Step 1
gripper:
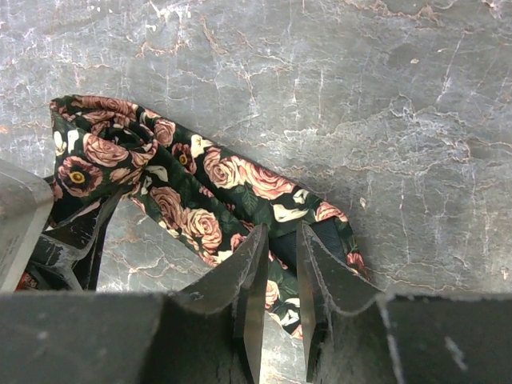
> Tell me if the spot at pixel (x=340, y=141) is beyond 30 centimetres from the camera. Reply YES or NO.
NO
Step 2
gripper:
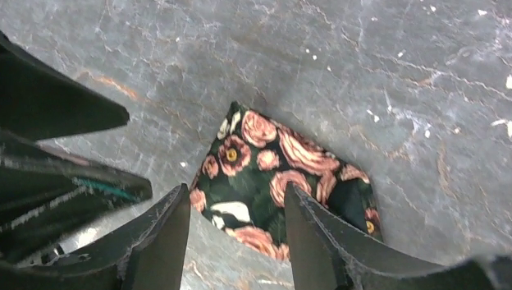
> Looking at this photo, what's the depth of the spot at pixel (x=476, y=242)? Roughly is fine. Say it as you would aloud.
twenty-one centimetres
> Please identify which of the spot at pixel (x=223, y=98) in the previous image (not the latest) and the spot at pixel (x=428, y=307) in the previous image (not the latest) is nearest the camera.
the spot at pixel (x=428, y=307) in the previous image (not the latest)
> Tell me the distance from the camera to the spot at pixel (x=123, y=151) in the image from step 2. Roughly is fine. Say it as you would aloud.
thirty-two centimetres
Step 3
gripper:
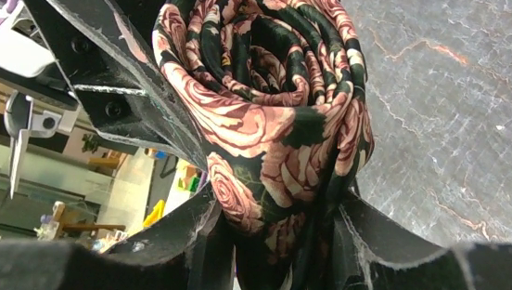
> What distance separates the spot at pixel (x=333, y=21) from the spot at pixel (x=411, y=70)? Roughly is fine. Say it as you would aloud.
thirty-five centimetres
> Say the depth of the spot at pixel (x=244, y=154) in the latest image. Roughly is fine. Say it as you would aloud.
nine centimetres
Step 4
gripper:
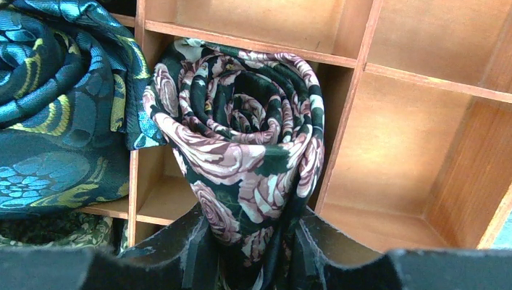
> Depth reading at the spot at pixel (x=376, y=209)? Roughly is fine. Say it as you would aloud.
nineteen centimetres
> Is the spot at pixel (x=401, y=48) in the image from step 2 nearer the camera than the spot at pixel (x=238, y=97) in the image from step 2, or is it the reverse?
the spot at pixel (x=401, y=48) in the image from step 2
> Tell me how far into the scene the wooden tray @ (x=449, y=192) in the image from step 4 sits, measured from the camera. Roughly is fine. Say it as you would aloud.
eighteen centimetres
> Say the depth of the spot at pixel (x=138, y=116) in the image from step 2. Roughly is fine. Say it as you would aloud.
thirty-one centimetres
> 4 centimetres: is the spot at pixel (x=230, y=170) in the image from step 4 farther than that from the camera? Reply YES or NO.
YES
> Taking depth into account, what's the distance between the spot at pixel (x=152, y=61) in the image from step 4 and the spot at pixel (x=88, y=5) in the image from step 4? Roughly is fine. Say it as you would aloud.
three centimetres
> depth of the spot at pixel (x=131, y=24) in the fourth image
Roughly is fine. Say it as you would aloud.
eleven centimetres
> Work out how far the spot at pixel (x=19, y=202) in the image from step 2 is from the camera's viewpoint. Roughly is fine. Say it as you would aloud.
fifteen centimetres
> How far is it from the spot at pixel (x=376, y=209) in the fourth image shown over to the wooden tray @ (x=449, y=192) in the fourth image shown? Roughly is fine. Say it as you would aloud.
four centimetres
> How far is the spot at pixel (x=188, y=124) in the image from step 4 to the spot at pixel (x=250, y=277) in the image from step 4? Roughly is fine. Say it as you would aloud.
six centimetres
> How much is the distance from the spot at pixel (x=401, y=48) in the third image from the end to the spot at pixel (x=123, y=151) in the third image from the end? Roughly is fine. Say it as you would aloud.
twenty-four centimetres
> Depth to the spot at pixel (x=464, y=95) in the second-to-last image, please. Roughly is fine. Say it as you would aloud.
thirty-five centimetres
